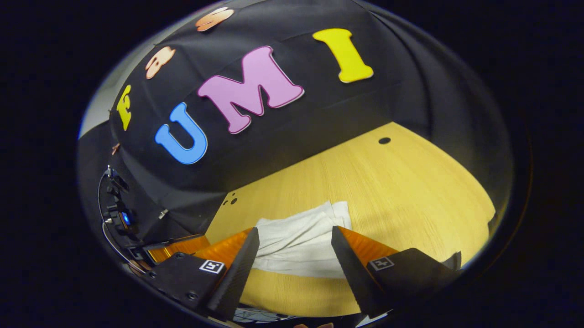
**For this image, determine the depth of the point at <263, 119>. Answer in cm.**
~59.1 cm

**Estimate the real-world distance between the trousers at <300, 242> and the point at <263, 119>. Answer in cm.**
~54.3 cm

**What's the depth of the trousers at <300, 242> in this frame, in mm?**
~336 mm

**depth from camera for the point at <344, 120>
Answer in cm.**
~62.3 cm

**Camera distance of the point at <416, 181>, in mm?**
~304 mm

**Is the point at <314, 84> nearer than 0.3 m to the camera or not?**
no

